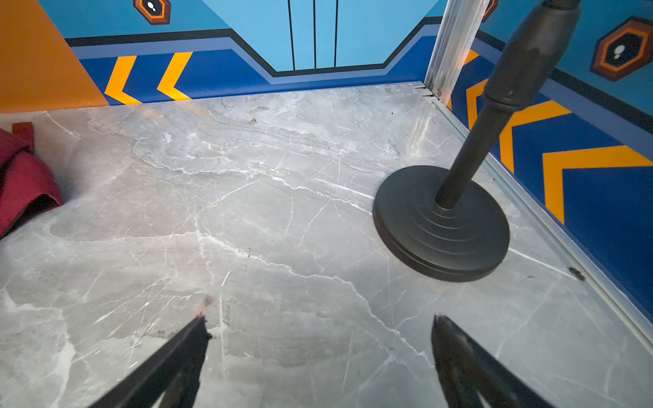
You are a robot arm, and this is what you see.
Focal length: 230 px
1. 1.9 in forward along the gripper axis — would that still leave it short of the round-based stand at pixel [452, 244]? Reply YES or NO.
YES
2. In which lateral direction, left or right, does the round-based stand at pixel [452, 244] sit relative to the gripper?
right
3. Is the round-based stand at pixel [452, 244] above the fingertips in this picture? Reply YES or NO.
YES
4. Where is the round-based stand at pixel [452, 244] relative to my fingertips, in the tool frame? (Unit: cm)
right by 10.5 cm, down by 2.4 cm and forward by 8.7 cm
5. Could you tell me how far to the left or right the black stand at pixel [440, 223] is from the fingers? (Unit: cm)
right by 10.1 cm
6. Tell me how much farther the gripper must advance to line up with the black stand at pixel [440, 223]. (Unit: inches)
4.0 in
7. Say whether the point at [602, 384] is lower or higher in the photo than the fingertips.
lower
